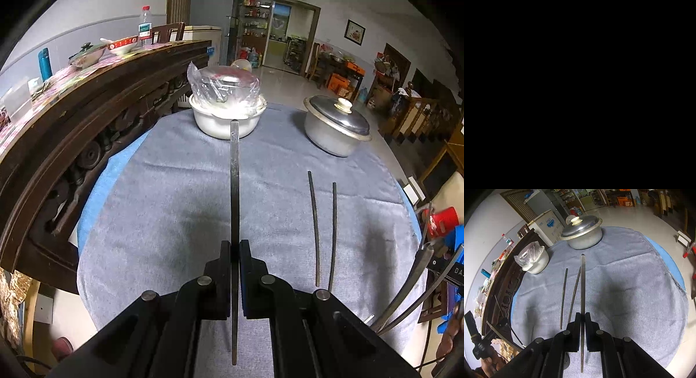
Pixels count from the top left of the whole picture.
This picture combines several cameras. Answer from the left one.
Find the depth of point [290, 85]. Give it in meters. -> roughly 2.643 m
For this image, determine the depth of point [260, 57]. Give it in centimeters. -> roughly 308.8 cm
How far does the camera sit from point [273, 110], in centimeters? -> roughly 52.7 cm
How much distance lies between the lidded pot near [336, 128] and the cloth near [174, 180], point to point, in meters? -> roughly 0.374 m
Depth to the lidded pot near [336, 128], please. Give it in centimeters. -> roughly 33.8 cm
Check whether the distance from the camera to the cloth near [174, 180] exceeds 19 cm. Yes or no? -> yes
